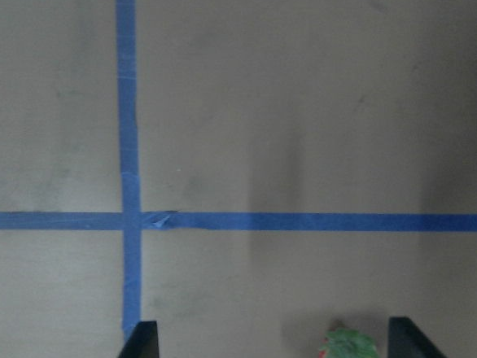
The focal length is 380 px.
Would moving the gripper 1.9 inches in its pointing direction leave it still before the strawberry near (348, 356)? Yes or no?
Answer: No.
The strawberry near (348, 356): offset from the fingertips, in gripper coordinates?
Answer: 1.7 inches right, 1.2 inches down and 1.2 inches forward.
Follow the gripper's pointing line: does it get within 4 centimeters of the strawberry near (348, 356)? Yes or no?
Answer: No.
